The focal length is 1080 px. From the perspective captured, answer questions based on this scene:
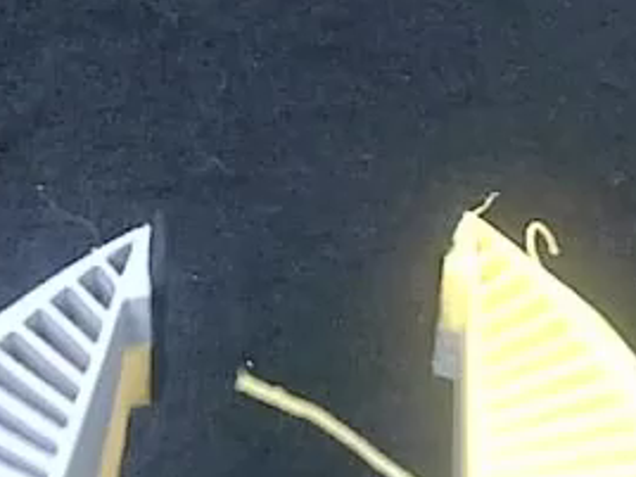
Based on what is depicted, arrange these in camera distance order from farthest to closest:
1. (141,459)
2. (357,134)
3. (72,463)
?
1. (357,134)
2. (141,459)
3. (72,463)

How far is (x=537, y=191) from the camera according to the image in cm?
22.5

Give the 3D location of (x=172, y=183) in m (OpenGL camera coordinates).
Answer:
(-0.028, 0.010, -0.205)

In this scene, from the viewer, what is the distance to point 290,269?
8.04 inches

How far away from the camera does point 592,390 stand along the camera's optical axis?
107 millimetres

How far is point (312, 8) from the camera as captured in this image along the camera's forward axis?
0.752 feet

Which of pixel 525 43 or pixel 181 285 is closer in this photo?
pixel 181 285

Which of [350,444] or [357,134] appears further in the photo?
[357,134]

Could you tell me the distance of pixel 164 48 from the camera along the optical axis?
0.216m

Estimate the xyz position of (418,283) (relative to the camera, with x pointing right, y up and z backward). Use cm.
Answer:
(1.9, -0.8, -21.0)

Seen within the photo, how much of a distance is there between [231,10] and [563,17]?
0.255ft

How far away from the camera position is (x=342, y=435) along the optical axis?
0.640ft

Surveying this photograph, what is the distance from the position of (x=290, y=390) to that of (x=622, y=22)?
0.394 feet

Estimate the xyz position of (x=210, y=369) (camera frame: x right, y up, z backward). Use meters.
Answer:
(-0.019, -0.023, -0.193)

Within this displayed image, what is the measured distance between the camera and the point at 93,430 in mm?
105

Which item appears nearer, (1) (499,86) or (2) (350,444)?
(2) (350,444)

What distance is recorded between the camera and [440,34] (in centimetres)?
23.5

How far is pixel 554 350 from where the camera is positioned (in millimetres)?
113

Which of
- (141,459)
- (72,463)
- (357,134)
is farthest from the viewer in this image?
(357,134)

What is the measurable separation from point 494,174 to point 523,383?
0.389ft

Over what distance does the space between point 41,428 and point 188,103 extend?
4.73 inches

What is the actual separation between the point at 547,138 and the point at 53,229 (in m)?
0.105

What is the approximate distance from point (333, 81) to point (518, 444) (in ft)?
0.433
